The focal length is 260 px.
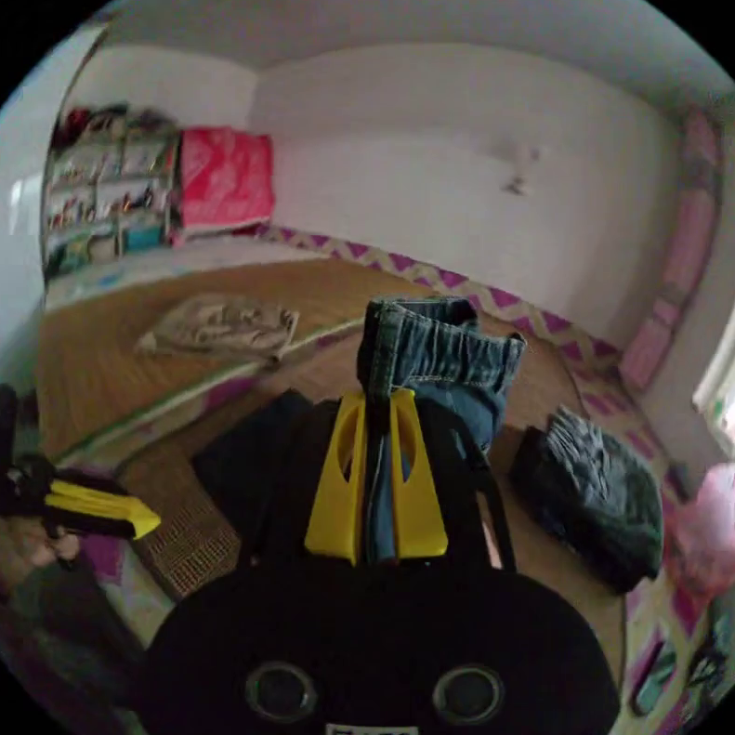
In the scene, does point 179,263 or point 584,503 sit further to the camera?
point 179,263

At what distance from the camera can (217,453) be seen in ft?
1.432

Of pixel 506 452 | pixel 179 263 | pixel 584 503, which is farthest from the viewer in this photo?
pixel 179 263

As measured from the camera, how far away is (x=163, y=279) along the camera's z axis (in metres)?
1.228

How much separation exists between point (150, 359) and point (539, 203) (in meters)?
2.396

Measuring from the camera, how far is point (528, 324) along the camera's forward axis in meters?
1.826

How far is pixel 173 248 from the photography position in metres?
2.036

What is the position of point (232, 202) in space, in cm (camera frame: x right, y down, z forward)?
(-145.6, -179.3, 233.3)

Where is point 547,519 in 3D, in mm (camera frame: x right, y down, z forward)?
(381, 316, 412)

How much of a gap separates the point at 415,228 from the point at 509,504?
7.106 feet

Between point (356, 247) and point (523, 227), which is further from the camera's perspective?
point (356, 247)

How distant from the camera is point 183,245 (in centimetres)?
214.5

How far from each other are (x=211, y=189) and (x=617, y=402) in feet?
12.602

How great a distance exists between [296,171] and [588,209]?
2.746m

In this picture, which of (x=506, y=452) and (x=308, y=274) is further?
(x=308, y=274)

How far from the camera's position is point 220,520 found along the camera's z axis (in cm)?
33.3

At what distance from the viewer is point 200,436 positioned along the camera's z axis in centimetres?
46.1

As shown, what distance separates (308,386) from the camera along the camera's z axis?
2.228 feet

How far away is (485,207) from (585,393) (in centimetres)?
152.8

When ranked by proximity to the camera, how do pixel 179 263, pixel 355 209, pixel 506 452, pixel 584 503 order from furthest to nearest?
pixel 355 209 → pixel 179 263 → pixel 506 452 → pixel 584 503

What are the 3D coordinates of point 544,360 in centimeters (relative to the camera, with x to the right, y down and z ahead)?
(102.9, -5.6, 132.6)

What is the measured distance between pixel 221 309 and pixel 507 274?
76.34 inches

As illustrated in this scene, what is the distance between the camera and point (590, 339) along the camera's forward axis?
5.233 feet
